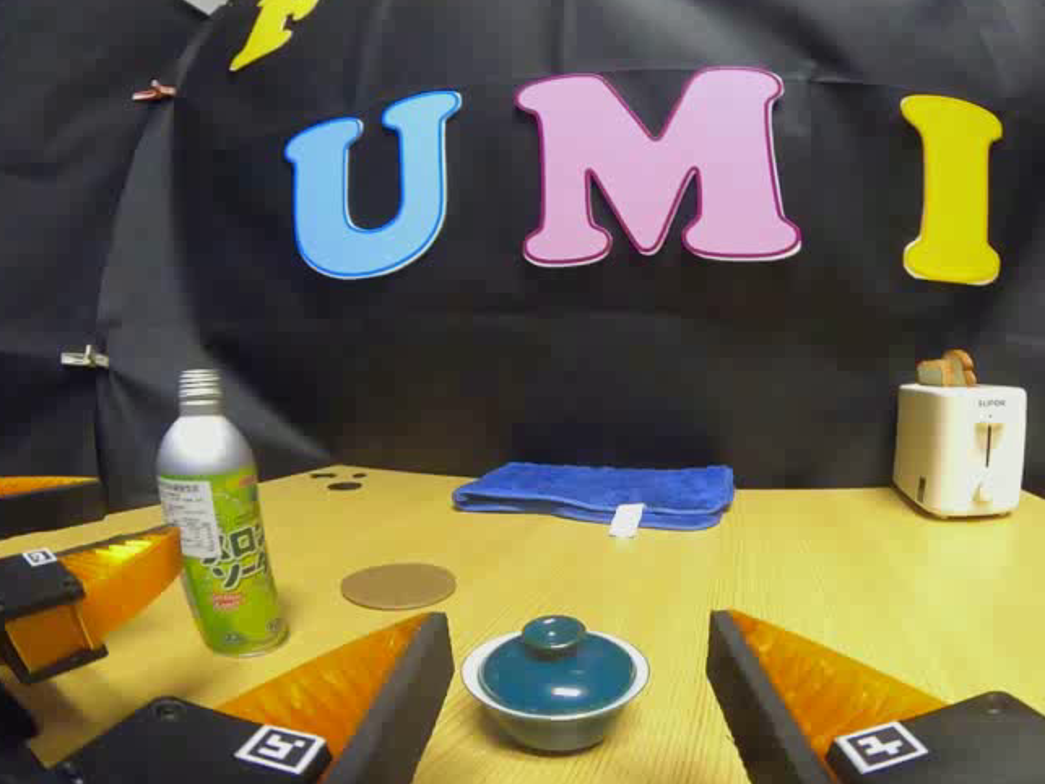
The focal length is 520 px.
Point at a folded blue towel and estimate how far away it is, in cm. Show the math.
Position in the image: (594, 493)
Edges: (452, 497), (732, 502)
Apparent size = √((732 − 452)² + (502 − 497)²) = 280 px
True size ≈ 36.5 cm
Depth = focal length × true size ÷ apparent size = 520 × 36.5 ÷ 280 = 67.8 cm
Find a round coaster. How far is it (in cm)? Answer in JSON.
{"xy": [398, 586], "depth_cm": 38.8}
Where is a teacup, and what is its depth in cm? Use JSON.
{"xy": [556, 690], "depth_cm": 17.4}
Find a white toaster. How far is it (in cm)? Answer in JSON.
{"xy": [961, 449], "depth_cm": 45.8}
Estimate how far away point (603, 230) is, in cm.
66.6
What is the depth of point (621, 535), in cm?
55.1
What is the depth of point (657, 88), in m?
0.591
